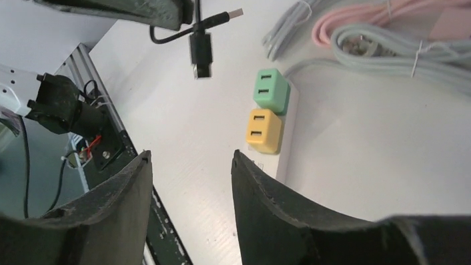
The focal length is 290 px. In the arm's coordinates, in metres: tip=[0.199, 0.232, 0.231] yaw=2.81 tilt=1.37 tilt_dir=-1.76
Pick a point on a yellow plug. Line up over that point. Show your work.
Yellow plug: pixel (264, 123)
Where the gripper would land: (307, 210)
Offset right in the image ≈ -0.011 m
Offset up in the image ≈ 0.081 m
Image right, in the arm's axes = (cos(yaw), sin(yaw)) = (cos(2.81), sin(2.81)) = (-0.946, 0.326)
Image up, in the arm's axes = (-sin(yaw), cos(yaw)) = (-0.326, -0.946)
Move = offset right × image right + offset up × image up = -0.011 × (-0.946, 0.326) + 0.081 × (-0.326, -0.946) = (-0.016, -0.080) m
Target = tip + move = (0.199, 0.232) + (-0.016, -0.080) = (0.183, 0.152) m
Distance to move = √((-0.016)² + (-0.080)²) = 0.082 m
Lined up to begin with (within 0.02 m)? 0.082 ≥ 0.02, so no
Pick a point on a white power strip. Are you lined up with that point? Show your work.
White power strip: pixel (272, 162)
Where the gripper would land: (307, 210)
Offset right in the image ≈ -0.022 m
Offset up in the image ≈ 0.052 m
Image right, in the arm's axes = (cos(yaw), sin(yaw)) = (cos(2.81), sin(2.81)) = (-0.946, 0.326)
Image up, in the arm's axes = (-sin(yaw), cos(yaw)) = (-0.326, -0.946)
Move = offset right × image right + offset up × image up = -0.022 × (-0.946, 0.326) + 0.052 × (-0.326, -0.946) = (0.004, -0.056) m
Target = tip + move = (0.199, 0.232) + (0.004, -0.056) = (0.203, 0.176) m
Distance to move = √(0.004² + (-0.056)²) = 0.056 m
Lined up (within 0.02 m)? 0.056 ≥ 0.02, so no
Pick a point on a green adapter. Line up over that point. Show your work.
Green adapter: pixel (272, 90)
Where the gripper would land: (307, 210)
Offset right in the image ≈ 0.002 m
Offset up in the image ≈ 0.117 m
Image right, in the arm's axes = (cos(yaw), sin(yaw)) = (cos(2.81), sin(2.81)) = (-0.946, 0.326)
Image up, in the arm's axes = (-sin(yaw), cos(yaw)) = (-0.326, -0.946)
Move = offset right × image right + offset up × image up = 0.002 × (-0.946, 0.326) + 0.117 × (-0.326, -0.946) = (-0.040, -0.110) m
Target = tip + move = (0.199, 0.232) + (-0.040, -0.110) = (0.159, 0.122) m
Distance to move = √((-0.040)² + (-0.110)²) = 0.117 m
Lined up to begin with (within 0.02 m)? 0.117 ≥ 0.02, so no
